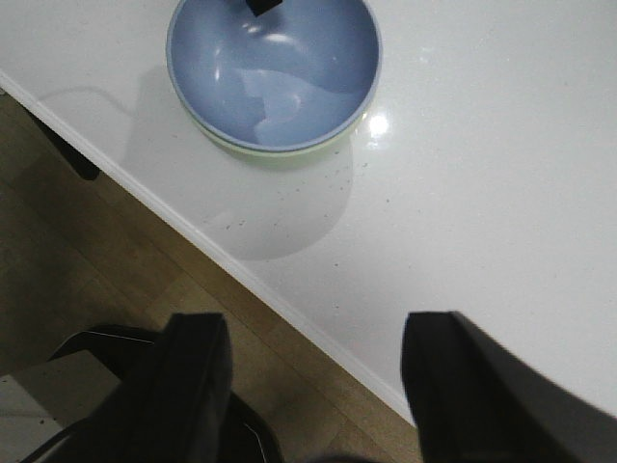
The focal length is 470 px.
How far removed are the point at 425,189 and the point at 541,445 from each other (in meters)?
0.29

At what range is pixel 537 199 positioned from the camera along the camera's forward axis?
0.35 m

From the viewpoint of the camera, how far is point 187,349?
0.10 metres

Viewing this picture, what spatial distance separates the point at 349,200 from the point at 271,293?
3.46 inches

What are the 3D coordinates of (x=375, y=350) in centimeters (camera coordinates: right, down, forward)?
(4.5, 8.4, 30.7)

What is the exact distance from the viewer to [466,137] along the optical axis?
1.194 feet

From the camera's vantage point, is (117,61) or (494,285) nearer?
(494,285)

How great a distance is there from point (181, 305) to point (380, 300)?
2.909 feet

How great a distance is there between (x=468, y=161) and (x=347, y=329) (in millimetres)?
156

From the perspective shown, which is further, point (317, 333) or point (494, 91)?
point (494, 91)

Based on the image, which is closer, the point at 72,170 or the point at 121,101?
the point at 121,101

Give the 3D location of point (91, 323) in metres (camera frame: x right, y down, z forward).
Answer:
(-0.496, 0.239, 1.108)

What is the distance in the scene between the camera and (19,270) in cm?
115.3

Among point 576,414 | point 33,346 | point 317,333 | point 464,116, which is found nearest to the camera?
point 576,414

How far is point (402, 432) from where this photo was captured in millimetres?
1025

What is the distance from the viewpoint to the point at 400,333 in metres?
0.31

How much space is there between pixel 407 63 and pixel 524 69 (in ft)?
0.31

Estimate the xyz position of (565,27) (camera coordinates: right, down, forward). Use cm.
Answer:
(22.0, -16.3, 40.4)

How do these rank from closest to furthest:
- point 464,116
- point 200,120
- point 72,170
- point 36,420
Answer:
1. point 200,120
2. point 464,116
3. point 36,420
4. point 72,170

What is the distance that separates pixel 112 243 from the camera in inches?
46.38

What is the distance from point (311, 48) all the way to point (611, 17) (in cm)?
26.7

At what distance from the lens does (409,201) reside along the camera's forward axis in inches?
13.56

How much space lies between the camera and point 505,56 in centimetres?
39.2
